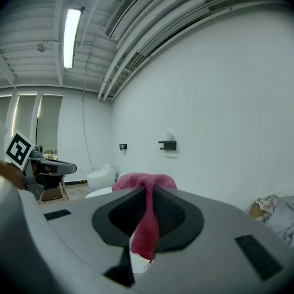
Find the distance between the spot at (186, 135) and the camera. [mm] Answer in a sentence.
The distance between the lens and the spot at (186, 135) is 748mm.
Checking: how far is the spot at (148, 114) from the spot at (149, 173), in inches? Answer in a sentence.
The Euclidean distance from the spot at (148, 114) to the spot at (149, 173) measures 32.3in.
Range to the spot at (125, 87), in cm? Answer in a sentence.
The spot at (125, 87) sits 183.4cm from the camera.
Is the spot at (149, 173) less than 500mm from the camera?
no
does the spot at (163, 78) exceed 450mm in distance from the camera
yes
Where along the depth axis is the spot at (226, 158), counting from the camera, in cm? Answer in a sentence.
Looking through the camera, the spot at (226, 158) is about 48.7cm away.
